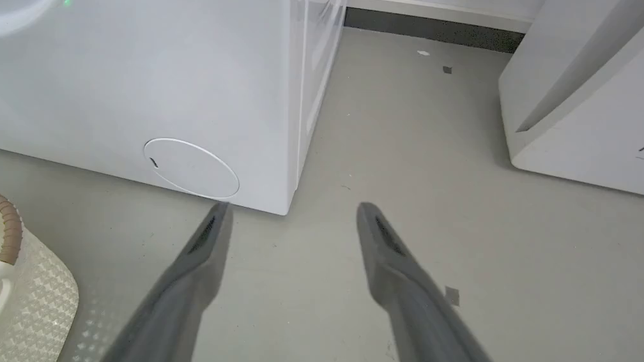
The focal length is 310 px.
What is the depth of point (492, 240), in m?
0.42
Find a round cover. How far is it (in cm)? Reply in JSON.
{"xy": [191, 167], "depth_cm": 35.4}
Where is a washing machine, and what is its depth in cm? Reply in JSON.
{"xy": [104, 81], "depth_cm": 27.0}
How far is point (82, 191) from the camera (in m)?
0.45
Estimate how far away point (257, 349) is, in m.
0.34
